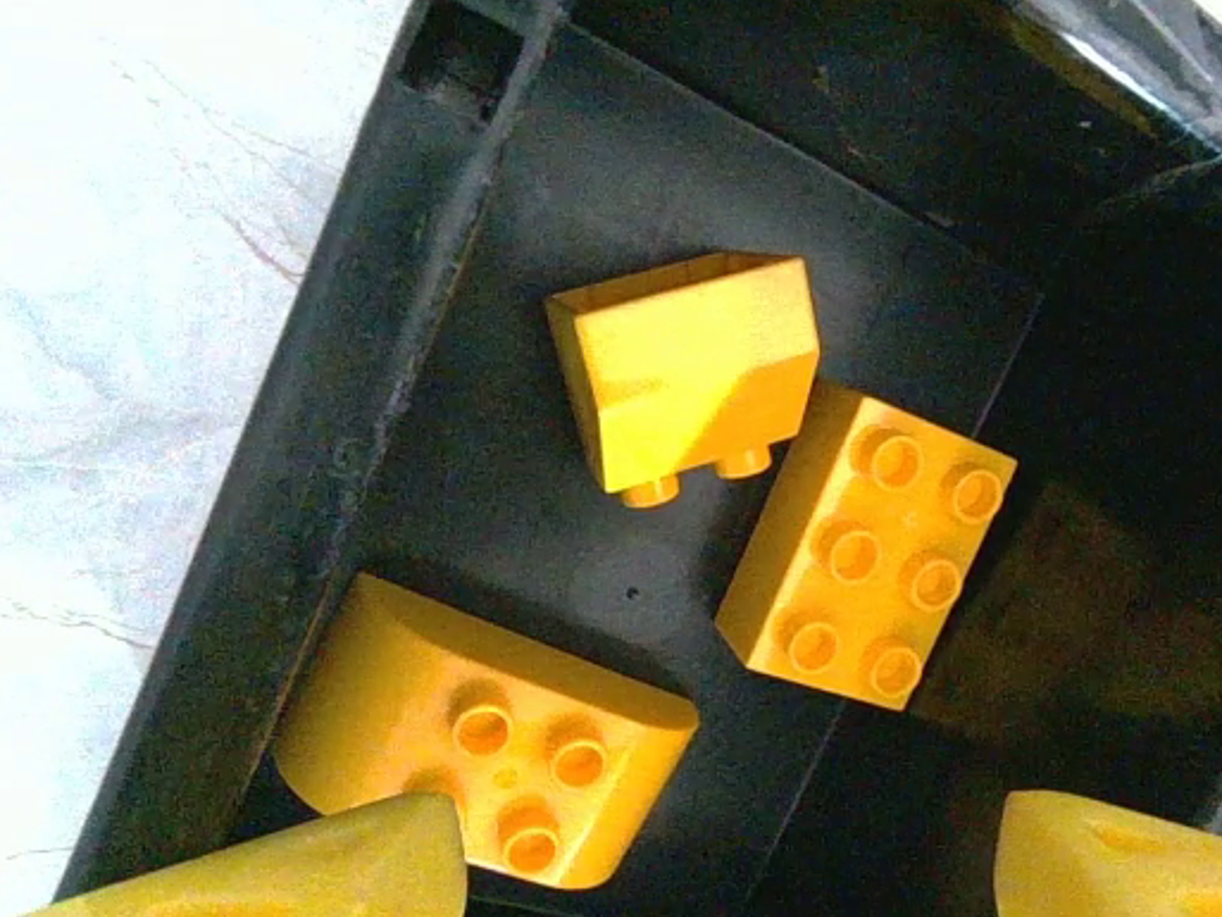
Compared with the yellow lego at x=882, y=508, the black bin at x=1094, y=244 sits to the right in the photo.
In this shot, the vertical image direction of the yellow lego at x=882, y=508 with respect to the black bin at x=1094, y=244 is down.
